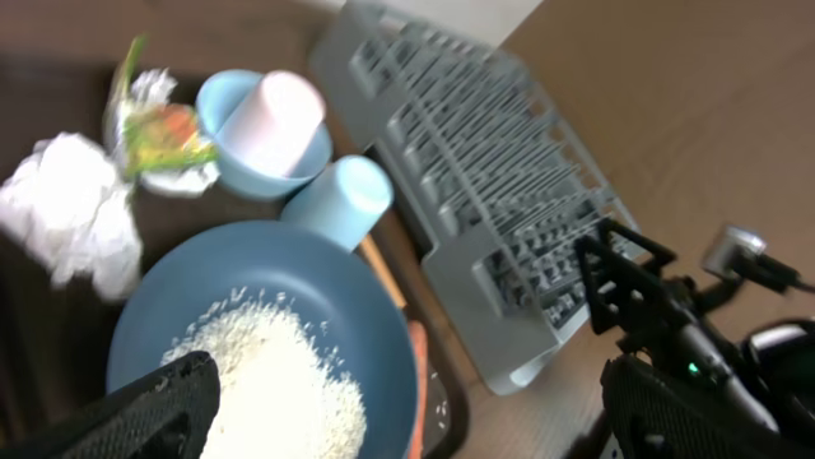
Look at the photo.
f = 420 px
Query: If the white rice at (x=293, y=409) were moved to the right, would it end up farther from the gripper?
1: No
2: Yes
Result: 1
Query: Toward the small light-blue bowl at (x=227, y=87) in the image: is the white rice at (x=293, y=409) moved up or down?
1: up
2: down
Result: 1
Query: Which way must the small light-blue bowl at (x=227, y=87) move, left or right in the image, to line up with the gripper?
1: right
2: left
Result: 1
